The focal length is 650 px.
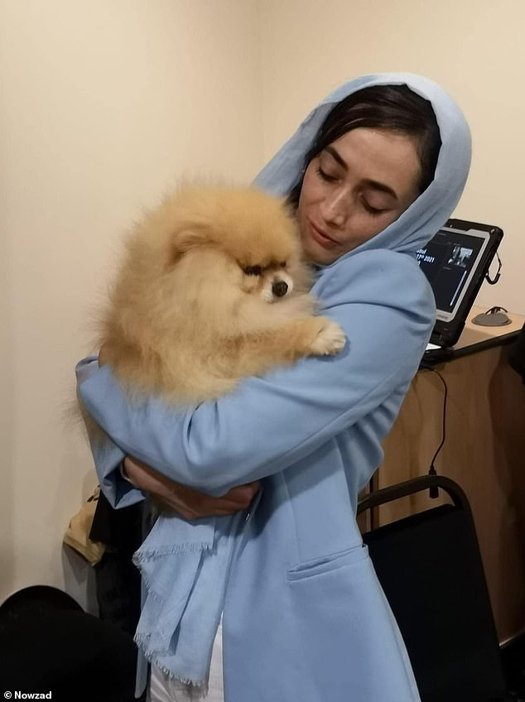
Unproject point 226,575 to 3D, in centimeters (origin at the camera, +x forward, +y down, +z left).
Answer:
(94, 33, 5)

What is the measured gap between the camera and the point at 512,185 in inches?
80.0

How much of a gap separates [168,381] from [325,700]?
0.49m

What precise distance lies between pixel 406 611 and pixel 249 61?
2062 millimetres

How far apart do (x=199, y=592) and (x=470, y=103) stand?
1.76 m

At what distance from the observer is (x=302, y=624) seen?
2.91 ft

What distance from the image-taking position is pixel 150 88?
2096 mm

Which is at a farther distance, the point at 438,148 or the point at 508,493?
the point at 508,493

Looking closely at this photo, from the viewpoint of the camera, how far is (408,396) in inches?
65.4

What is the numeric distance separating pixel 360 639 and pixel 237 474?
0.90 ft

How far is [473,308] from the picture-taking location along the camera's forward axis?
84.7 inches

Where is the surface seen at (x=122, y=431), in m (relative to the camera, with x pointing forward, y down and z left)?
(0.95, 0.12, 0.21)

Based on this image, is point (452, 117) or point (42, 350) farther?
point (42, 350)

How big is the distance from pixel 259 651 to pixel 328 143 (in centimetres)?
79

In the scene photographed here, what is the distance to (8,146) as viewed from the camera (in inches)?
68.1

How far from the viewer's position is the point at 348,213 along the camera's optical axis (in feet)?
3.38

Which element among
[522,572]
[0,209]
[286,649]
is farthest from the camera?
[522,572]

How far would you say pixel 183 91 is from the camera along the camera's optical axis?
2.22 m

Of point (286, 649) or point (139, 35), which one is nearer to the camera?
point (286, 649)

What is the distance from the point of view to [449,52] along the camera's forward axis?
206cm

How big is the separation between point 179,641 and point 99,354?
1.54 feet

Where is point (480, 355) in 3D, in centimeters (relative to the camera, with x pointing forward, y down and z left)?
(181, 1, -61)

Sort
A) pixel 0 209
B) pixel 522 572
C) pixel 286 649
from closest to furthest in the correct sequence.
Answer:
1. pixel 286 649
2. pixel 0 209
3. pixel 522 572
